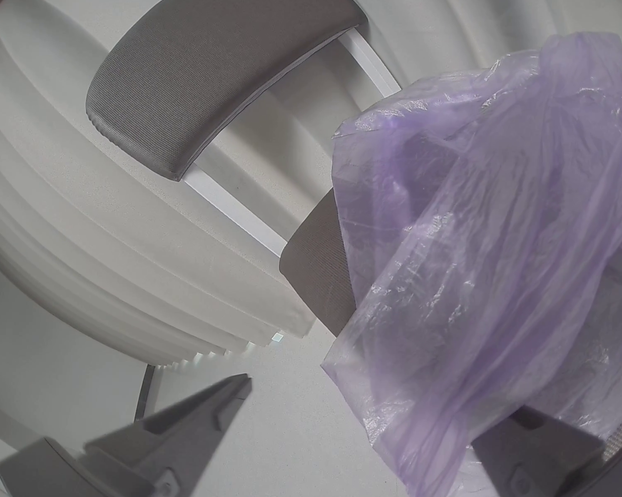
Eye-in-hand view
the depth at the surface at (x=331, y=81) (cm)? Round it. 33 cm
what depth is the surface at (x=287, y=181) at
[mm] 444 mm
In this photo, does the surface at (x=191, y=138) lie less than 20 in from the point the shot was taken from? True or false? true
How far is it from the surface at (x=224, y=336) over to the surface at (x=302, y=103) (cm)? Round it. 93 cm
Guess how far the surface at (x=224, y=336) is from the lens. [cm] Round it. 90 cm
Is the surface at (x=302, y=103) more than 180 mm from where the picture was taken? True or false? true
